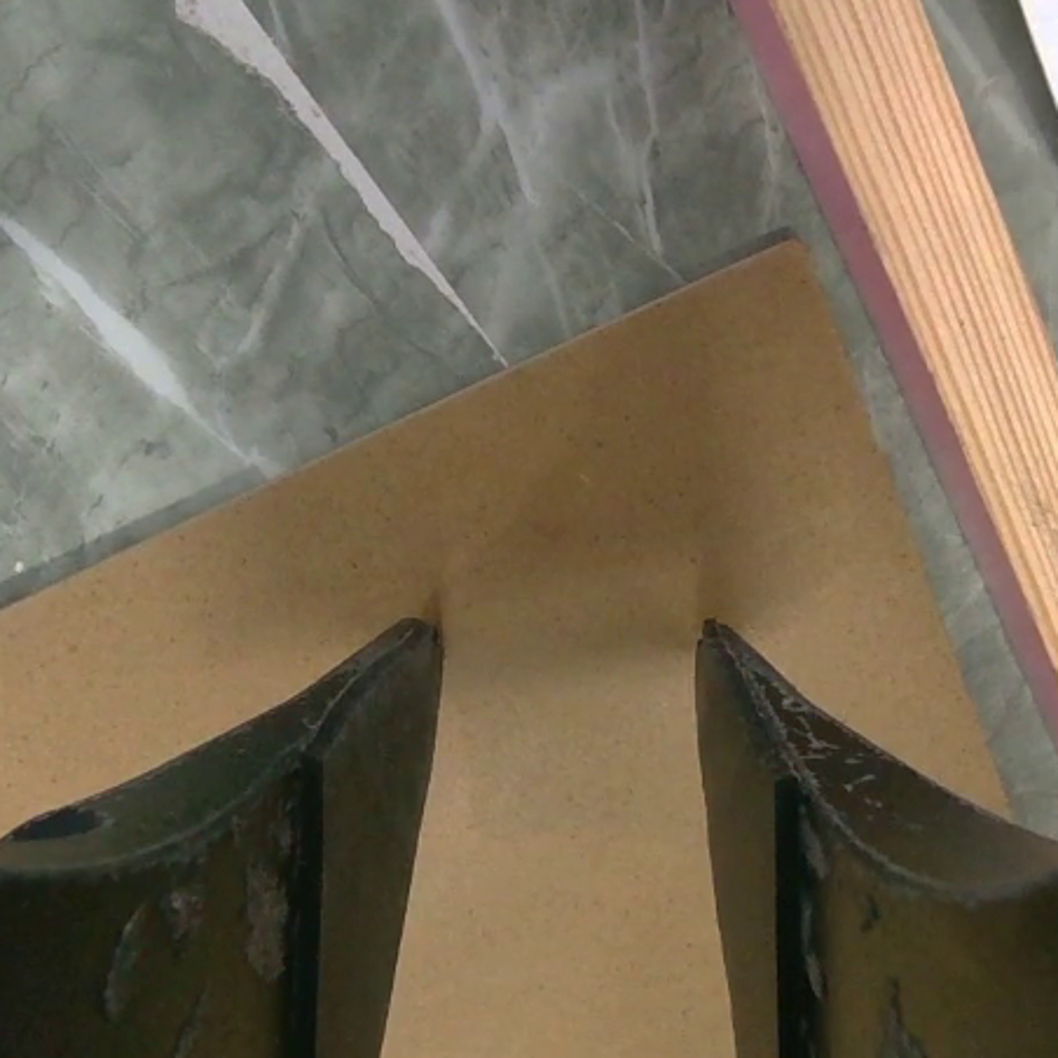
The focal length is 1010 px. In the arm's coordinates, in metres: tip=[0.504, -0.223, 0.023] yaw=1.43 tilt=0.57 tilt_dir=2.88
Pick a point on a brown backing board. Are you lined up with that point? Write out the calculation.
Brown backing board: at (644, 488)
Spot straight below the gripper: (560, 620)
Offset right in the image ~ 0.013 m
Offset up in the image ~ 0.022 m
Image right, in the arm's axes = (cos(yaw), sin(yaw)) = (cos(1.43), sin(1.43)) = (0.140, 0.990)
Image up, in the arm's axes = (-sin(yaw), cos(yaw)) = (-0.990, 0.140)
Move = offset right * image right + offset up * image up = 0.013 * (0.140, 0.990) + 0.022 * (-0.990, 0.140) = (-0.020, 0.016) m
New position = tip + move = (0.504, -0.223) + (-0.020, 0.016) = (0.484, -0.207) m
Length of the move = sqrt((-0.020)**2 + 0.016**2) = 0.026 m
Lined up (within 0.02 m)? 0.026 >= 0.02, so no
